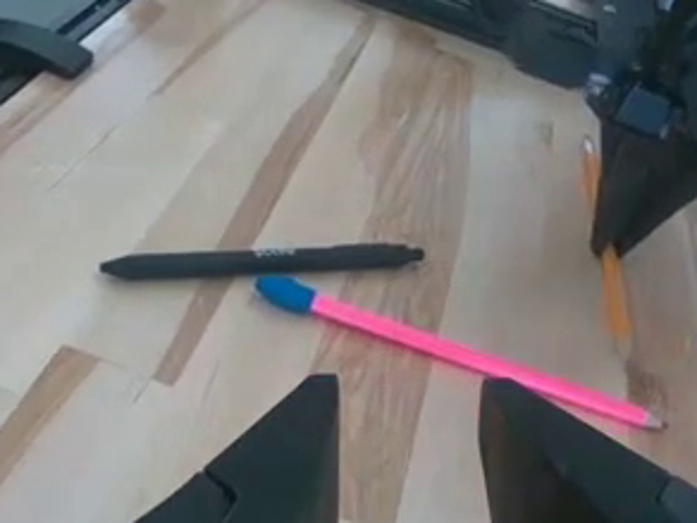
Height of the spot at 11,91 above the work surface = 0.0 in
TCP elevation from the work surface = 5.8 in
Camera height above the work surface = 9.1 in
